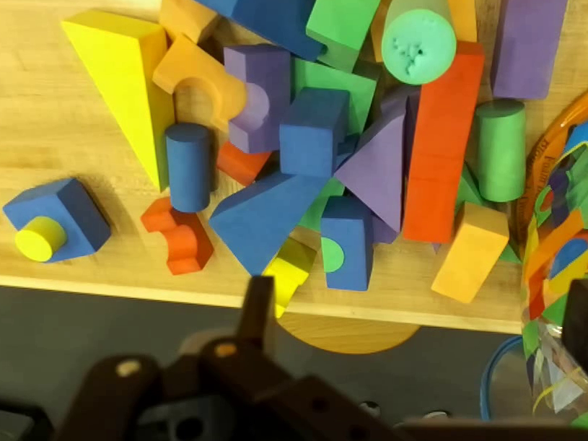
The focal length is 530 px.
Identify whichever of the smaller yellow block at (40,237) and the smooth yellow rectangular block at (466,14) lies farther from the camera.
The smaller yellow block

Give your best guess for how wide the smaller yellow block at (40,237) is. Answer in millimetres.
49 millimeters

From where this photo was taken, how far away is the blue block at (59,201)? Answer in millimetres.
526 millimeters

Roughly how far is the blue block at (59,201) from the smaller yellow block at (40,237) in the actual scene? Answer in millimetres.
41 millimeters

